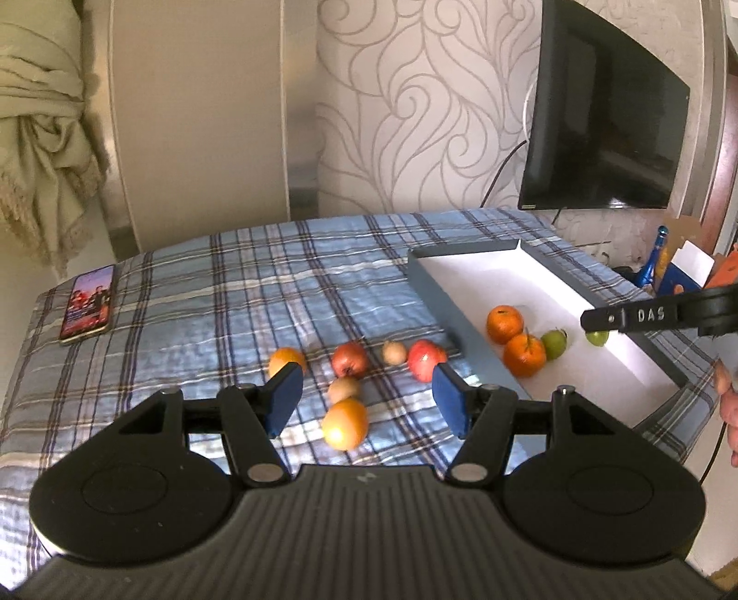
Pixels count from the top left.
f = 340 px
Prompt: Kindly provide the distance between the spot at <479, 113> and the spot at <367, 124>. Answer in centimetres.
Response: ~25.4cm

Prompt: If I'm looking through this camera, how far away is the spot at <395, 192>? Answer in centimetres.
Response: It's about 68.9cm away.

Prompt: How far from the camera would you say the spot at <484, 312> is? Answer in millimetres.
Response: 362mm from the camera.

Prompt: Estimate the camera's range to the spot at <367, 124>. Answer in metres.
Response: I'd say 0.594m.

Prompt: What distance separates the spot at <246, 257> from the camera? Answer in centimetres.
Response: Depth: 43.8cm.

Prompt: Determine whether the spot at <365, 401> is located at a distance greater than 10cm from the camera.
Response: yes

